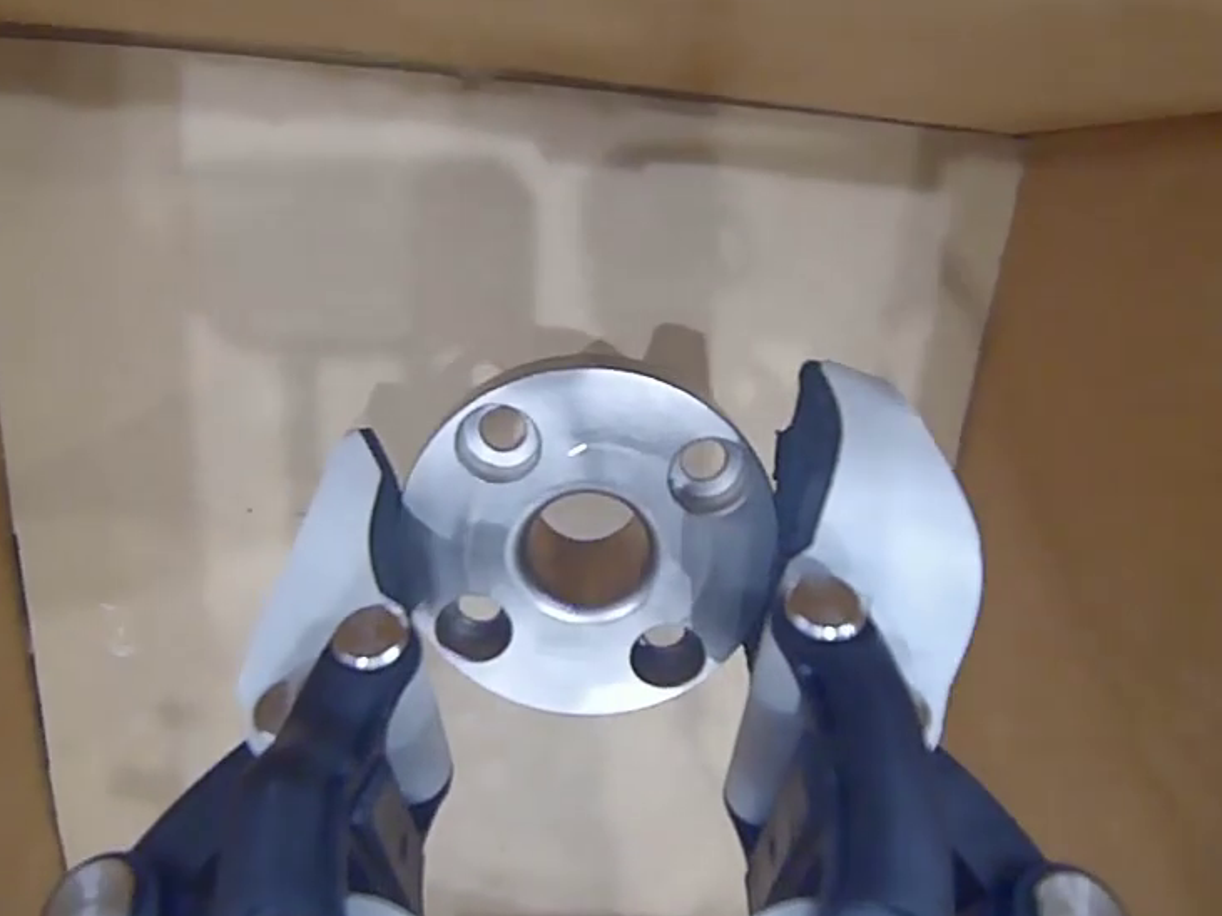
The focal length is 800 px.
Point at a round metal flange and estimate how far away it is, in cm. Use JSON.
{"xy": [569, 453], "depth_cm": 10.8}
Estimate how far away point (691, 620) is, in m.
0.113
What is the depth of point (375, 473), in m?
0.107
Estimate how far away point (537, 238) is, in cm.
16.4
